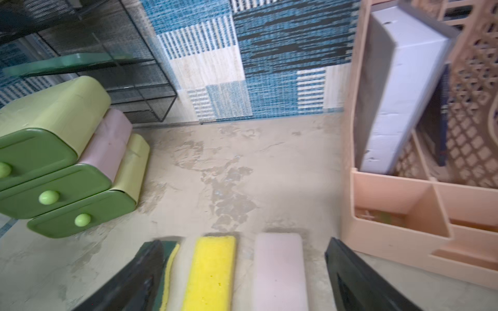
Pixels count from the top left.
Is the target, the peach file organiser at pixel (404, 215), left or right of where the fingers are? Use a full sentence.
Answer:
From the hand's current position, the peach file organiser at pixel (404, 215) is to the right.
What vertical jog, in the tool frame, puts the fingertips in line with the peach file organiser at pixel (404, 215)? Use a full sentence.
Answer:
The up/down offset of the peach file organiser at pixel (404, 215) from the tool axis, in the gripper's frame, is 102 mm down.
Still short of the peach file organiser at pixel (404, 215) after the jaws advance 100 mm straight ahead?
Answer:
Yes.
